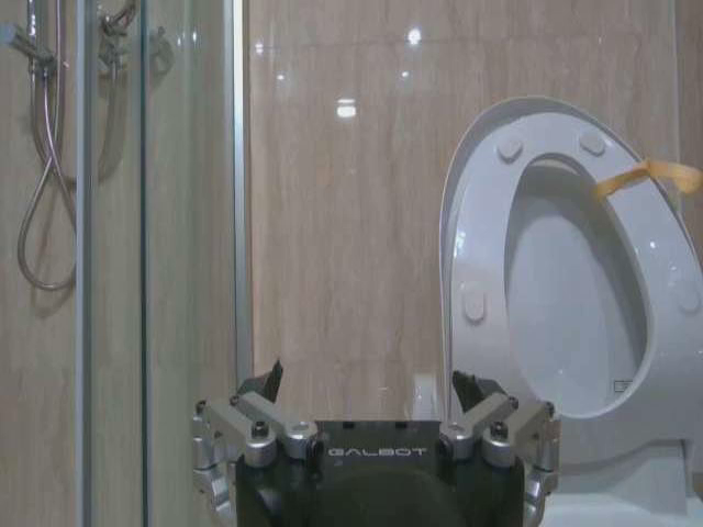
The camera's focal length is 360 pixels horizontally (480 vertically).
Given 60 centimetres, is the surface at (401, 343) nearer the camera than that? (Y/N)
N.
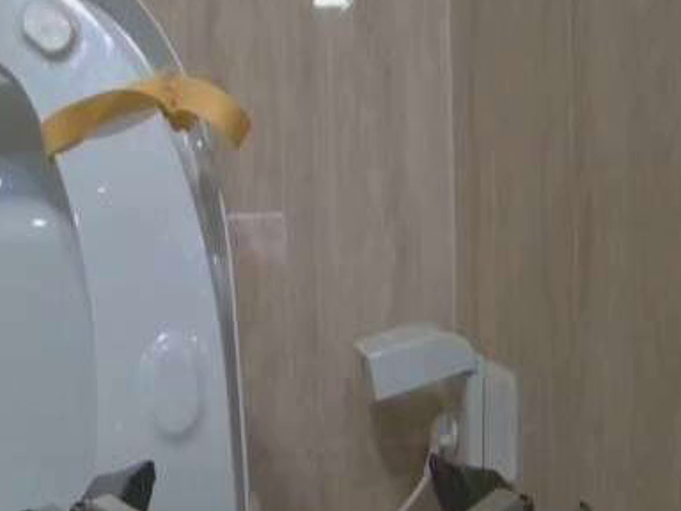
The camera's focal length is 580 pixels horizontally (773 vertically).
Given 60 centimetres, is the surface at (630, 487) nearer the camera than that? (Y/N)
Y.
